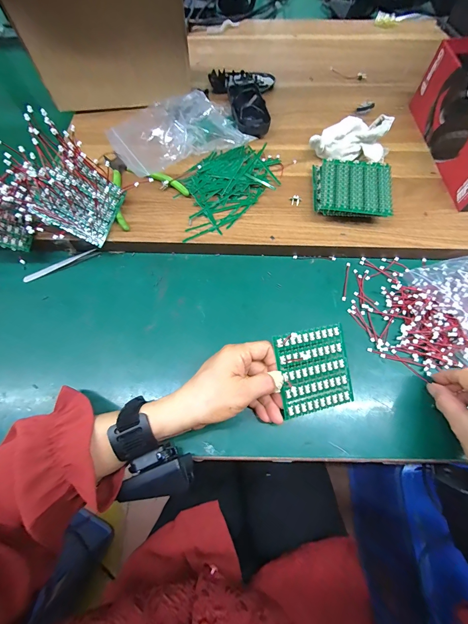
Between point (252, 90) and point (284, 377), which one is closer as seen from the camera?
point (284, 377)

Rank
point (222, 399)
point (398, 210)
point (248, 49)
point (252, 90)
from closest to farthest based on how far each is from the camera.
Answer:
point (222, 399)
point (398, 210)
point (252, 90)
point (248, 49)

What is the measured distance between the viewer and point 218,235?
36.6 cm

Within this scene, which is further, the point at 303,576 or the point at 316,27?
the point at 316,27

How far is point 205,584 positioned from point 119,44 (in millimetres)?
682

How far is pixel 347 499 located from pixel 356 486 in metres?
0.061

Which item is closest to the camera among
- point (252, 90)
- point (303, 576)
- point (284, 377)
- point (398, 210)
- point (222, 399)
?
point (222, 399)

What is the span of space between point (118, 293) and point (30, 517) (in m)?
0.240

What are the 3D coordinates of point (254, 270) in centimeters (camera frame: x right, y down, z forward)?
(2.8, -5.6, 36.8)

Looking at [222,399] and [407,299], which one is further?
[407,299]

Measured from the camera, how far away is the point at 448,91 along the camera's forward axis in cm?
37.8

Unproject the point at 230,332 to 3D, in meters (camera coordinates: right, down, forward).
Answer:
(-0.005, 0.026, 0.354)

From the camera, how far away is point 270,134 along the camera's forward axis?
429 millimetres

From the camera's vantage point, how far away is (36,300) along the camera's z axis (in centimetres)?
36.4

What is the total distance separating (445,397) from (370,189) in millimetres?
257

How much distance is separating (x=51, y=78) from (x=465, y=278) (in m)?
0.664

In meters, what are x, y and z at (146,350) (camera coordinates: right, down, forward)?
(-0.110, 0.048, 0.342)

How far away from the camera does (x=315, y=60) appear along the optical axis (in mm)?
514

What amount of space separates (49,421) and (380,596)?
0.962m

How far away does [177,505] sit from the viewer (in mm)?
412

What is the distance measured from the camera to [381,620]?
69.7 centimetres

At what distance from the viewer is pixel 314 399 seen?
291 millimetres

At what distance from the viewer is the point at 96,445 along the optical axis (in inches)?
9.37
